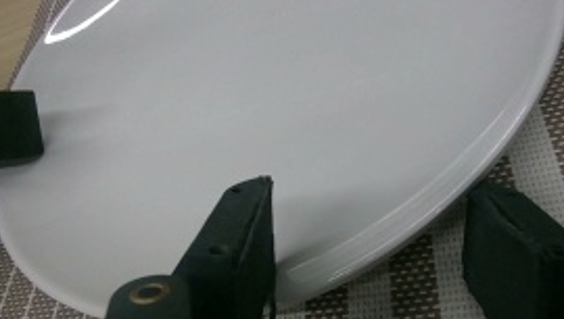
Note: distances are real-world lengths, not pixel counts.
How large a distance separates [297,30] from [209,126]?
49 millimetres

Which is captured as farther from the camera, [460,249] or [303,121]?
[303,121]

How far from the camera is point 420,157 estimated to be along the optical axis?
10.6 centimetres

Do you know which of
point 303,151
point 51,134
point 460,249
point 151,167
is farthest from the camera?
point 51,134

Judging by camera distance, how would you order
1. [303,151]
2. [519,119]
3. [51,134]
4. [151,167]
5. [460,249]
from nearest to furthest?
[519,119], [460,249], [303,151], [151,167], [51,134]

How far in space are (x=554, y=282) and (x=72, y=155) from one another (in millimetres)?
167

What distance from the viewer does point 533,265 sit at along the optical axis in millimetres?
62

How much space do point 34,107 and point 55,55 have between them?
0.154ft

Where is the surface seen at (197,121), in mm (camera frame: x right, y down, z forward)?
(-30, -13, 171)

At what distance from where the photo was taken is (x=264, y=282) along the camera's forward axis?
82 mm

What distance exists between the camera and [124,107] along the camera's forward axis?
0.189 m

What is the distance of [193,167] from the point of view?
0.504 ft

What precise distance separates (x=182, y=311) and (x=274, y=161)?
0.077 metres

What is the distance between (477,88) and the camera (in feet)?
0.352

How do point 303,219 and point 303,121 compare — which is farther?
point 303,121

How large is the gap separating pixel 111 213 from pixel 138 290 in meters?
0.083

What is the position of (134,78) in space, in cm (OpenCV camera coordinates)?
(-6.0, -3.3, 19.7)

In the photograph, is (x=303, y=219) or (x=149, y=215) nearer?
(x=303, y=219)

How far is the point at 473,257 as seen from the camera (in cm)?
8.3

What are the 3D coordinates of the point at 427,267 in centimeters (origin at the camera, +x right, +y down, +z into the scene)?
(3.6, 2.7, 10.9)

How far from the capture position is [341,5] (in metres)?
0.170

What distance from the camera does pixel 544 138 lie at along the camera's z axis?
11.4 centimetres
